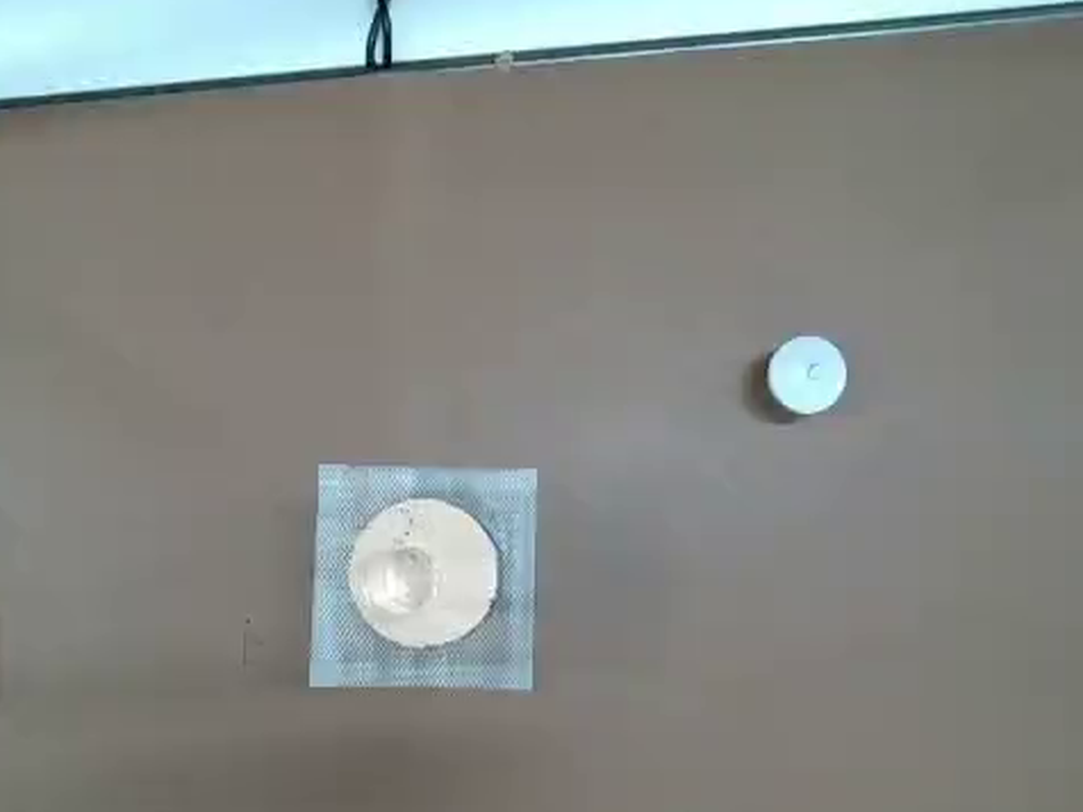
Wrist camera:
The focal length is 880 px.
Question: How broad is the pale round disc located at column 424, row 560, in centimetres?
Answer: Around 8.3 centimetres across.

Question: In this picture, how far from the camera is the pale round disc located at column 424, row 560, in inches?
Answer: Maybe 19.4 inches.

